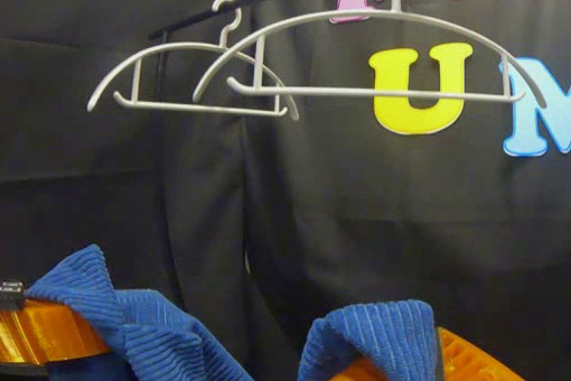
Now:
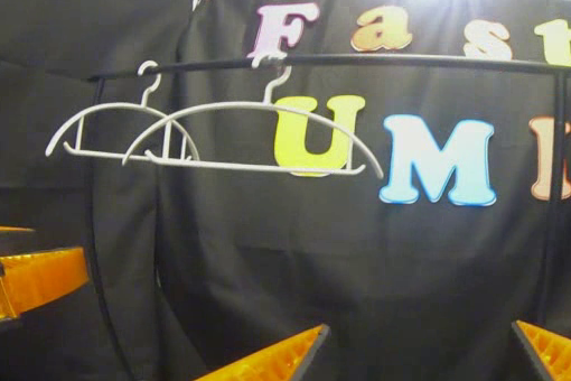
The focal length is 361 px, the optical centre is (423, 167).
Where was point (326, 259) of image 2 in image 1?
[445, 227]
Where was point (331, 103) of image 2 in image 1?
[434, 53]
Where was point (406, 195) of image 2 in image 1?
[534, 146]
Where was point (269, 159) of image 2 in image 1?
[370, 116]
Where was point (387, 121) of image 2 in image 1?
[502, 66]
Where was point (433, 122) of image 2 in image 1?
[553, 65]
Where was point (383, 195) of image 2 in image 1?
[507, 147]
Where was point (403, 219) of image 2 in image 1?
[529, 175]
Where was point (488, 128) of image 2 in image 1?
out of view
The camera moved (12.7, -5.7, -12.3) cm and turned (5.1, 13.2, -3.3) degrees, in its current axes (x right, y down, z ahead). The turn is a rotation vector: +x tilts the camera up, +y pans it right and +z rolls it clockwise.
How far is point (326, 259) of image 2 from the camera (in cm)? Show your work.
Match in image 1: (445, 227)
Lens distortion: too large to triangulate
Estimated depth ≈ 105.3 cm
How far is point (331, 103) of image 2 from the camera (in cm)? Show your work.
Match in image 1: (434, 53)
Lens distortion: too large to triangulate
Estimated depth ≈ 122.0 cm
